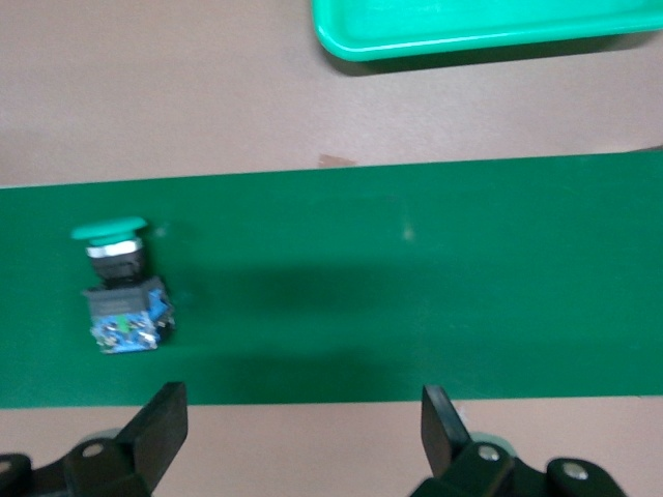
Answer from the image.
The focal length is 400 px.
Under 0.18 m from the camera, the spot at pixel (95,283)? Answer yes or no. no
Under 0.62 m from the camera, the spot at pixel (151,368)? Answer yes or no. yes
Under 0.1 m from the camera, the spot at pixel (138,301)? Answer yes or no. no
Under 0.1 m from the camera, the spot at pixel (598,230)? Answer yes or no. no
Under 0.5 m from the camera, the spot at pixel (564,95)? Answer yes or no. yes
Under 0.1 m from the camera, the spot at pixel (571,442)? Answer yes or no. no
